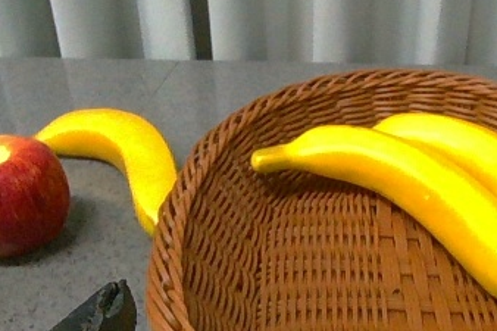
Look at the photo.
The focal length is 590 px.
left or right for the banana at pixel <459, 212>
right
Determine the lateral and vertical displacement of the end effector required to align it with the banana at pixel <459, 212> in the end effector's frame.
right: 7.6 cm, down: 11.6 cm
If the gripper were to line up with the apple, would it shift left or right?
left
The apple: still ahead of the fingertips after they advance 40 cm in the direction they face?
no
